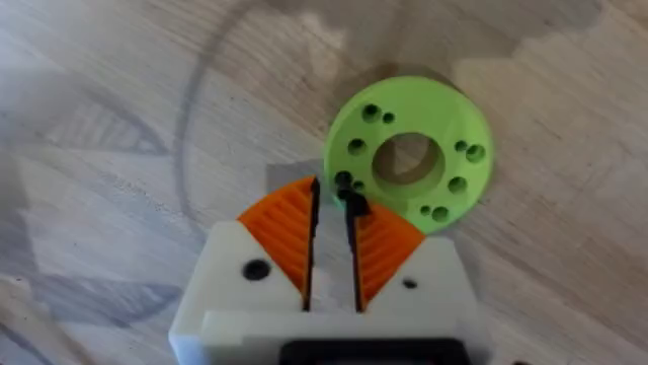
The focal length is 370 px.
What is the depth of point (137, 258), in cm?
25.0
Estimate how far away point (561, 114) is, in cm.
19.9
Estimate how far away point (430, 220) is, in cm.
20.1
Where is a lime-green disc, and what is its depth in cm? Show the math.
Pixel: (408, 104)
Edge pixels: (339, 113), (486, 183)
Apparent span = sqrt((486 - 339)**2 + (183 - 113)**2) = 163 px
Actual span ~ 8.6 cm
Distance from the camera = focal length * actual span / apparent span = 370 * 8.6 / 163 = 19.5 cm
